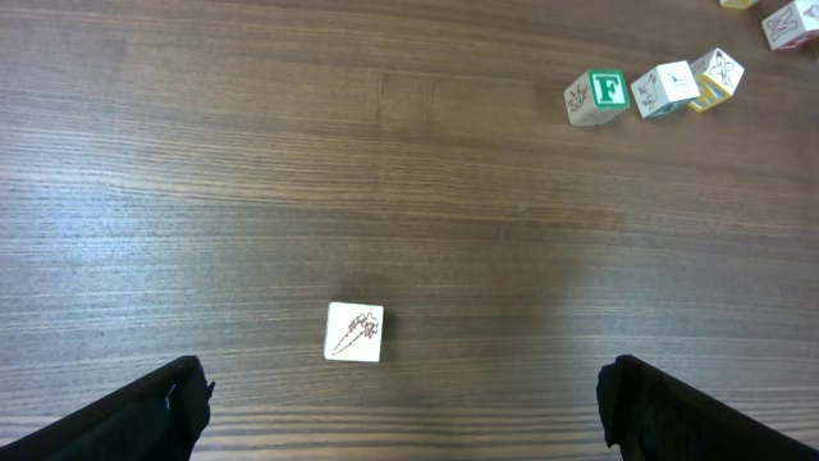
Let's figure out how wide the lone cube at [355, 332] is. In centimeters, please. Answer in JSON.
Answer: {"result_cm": 3}
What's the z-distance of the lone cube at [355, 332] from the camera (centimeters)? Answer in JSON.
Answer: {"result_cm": 22}
